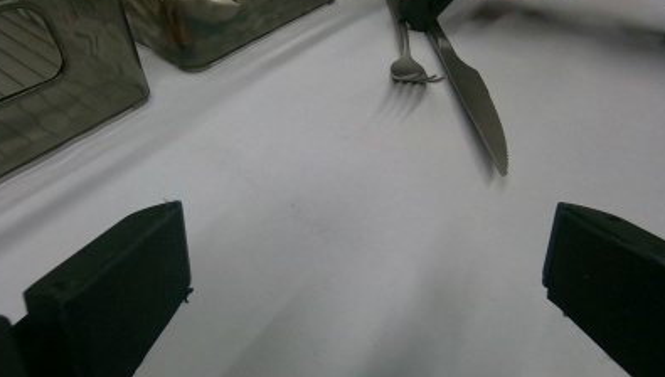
| 3D dist the spot at (x=339, y=90) to the spot at (x=197, y=241) | 12cm |
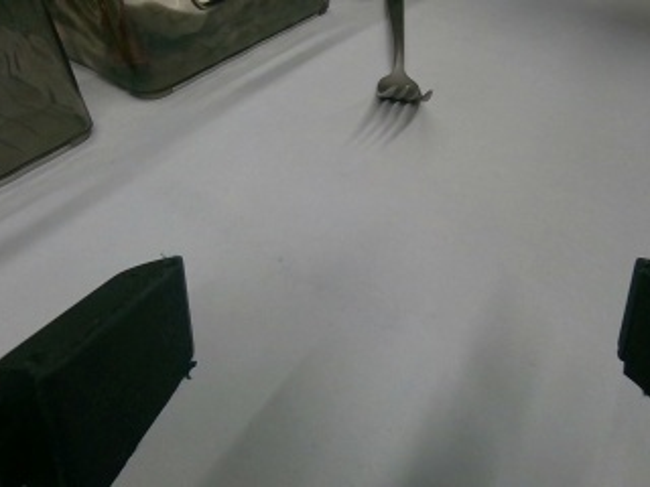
| 3D dist the spot at (x=145, y=29) to the spot at (x=380, y=183) | 12cm |
